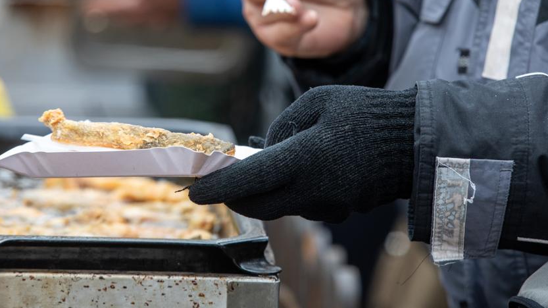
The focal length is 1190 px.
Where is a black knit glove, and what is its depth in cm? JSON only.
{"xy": [323, 158], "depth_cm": 81.4}
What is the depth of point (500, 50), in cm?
96.1
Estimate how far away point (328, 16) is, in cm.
109.2
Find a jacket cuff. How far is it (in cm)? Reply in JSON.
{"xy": [487, 168], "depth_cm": 82.4}
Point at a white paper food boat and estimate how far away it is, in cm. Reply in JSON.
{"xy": [110, 160], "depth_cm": 81.8}
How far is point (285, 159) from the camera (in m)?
0.809
